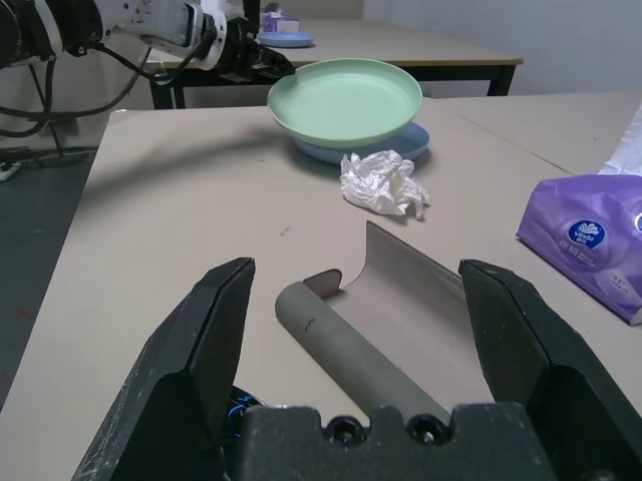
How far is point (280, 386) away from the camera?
0.746 feet

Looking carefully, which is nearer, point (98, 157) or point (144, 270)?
point (144, 270)

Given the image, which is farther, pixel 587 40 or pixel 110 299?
pixel 587 40

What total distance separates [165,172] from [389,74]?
1.020ft

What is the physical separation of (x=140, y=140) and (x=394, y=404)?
0.481 metres

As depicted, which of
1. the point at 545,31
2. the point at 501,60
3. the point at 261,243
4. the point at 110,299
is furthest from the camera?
the point at 545,31

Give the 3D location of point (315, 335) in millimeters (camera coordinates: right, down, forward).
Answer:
(-1, 58, 240)

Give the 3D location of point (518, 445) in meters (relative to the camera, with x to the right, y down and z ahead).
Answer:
(0.029, 0.030, 0.056)

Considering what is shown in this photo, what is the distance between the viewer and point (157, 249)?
329mm

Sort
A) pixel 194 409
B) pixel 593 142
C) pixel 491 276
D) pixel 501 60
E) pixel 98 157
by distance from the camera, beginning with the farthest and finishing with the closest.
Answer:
pixel 501 60
pixel 593 142
pixel 98 157
pixel 491 276
pixel 194 409

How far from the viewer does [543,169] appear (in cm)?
52.9

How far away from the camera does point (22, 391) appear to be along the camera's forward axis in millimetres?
212

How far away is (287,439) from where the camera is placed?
58 mm

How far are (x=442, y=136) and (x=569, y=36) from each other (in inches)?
52.83

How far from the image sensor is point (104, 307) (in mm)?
270

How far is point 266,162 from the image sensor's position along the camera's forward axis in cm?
49.4

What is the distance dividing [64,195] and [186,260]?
2.006 m

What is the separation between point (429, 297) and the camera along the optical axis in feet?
0.886

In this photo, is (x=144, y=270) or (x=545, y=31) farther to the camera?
(x=545, y=31)

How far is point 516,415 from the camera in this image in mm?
61

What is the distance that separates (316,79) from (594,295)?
41.4 centimetres

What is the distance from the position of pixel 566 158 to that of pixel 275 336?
532 millimetres

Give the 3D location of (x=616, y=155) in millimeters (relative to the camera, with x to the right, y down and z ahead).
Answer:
(254, -71, 333)
